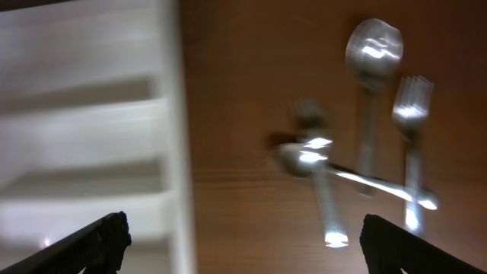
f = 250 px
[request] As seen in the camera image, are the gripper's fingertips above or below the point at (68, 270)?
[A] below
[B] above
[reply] B
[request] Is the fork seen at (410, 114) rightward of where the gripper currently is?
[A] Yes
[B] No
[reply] A
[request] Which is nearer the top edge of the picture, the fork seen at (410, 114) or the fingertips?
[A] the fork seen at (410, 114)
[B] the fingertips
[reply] A
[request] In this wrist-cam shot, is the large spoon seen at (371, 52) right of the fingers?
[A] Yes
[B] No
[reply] A
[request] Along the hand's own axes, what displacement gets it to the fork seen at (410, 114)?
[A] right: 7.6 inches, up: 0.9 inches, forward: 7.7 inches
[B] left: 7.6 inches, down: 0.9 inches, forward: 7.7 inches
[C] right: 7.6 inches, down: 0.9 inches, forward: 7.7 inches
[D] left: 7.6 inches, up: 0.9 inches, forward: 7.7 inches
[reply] C
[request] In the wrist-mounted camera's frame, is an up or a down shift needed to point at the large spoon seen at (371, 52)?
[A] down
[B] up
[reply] B
